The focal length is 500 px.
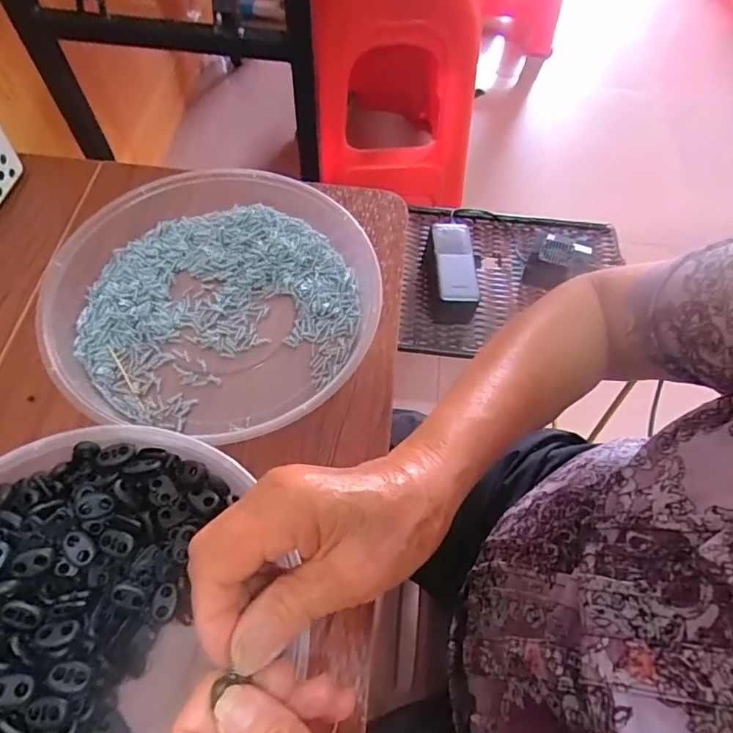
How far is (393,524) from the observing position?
20.3 cm

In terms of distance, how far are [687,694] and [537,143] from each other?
6.178 ft

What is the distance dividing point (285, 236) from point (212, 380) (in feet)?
0.450

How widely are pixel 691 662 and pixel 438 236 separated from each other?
1.766ft

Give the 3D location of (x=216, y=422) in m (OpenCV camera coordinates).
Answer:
(-0.105, 0.039, 0.350)

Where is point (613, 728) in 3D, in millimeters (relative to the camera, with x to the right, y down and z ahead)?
(108, 158, 217)

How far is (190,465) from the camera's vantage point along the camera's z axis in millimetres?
301

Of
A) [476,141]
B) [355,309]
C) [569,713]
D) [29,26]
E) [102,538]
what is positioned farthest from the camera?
[476,141]

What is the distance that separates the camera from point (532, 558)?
0.326 m

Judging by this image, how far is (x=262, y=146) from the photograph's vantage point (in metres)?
1.685

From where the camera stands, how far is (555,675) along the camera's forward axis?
10.26 inches

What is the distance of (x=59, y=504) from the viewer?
11.15 inches

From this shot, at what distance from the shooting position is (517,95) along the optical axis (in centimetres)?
155.0

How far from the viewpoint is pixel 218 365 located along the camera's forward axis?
36.7 cm

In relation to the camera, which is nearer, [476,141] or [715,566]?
[715,566]

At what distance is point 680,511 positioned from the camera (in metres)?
0.238

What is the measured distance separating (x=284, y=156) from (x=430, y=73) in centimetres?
36.8

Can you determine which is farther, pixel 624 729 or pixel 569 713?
pixel 569 713

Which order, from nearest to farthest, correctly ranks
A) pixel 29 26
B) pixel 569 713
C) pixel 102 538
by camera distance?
pixel 569 713, pixel 102 538, pixel 29 26

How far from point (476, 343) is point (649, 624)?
0.428 metres

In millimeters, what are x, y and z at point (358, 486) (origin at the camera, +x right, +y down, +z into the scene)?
(-3, 49, 203)

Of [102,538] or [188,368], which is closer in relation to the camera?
[102,538]

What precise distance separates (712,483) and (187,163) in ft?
5.928
